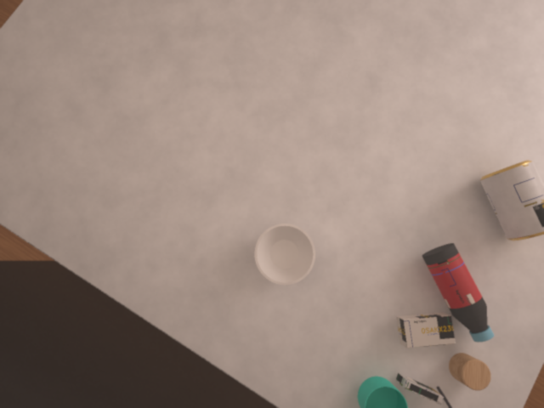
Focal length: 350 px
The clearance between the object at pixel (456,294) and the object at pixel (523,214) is 0.083 m.
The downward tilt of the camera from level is 81°.
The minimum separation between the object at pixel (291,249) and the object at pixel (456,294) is 0.170 m.
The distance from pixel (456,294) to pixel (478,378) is 0.121 m.
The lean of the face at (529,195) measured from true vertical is 76°.
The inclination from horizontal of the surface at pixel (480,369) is 0°.
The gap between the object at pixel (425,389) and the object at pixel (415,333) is 0.043 m.
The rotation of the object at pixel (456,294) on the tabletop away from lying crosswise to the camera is 66°.
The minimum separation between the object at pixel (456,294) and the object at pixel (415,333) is 0.005 m.
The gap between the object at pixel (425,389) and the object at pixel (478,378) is 0.036 m.
